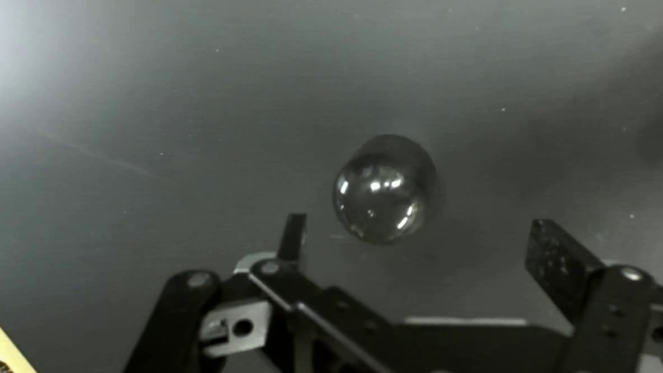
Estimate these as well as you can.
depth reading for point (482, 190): 0.233 m
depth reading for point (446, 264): 0.259 m
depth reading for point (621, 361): 0.074 m
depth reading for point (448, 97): 0.220 m
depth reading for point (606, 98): 0.197 m
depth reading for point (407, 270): 0.270 m
